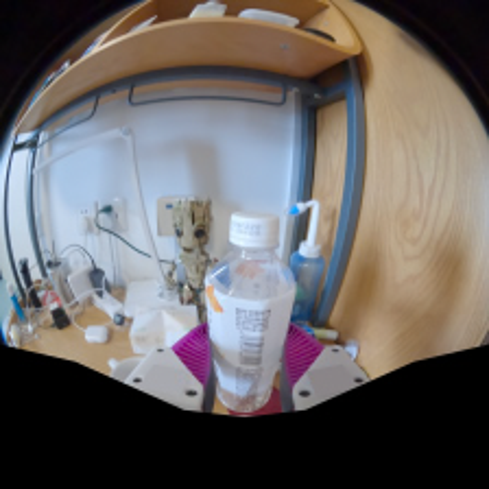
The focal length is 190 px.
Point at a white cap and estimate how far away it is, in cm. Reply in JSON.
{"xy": [254, 228], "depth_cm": 9.2}
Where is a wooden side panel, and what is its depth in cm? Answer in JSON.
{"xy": [404, 197], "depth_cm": 17.9}
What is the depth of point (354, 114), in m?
0.209
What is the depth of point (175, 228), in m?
0.289
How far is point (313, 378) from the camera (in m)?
0.066
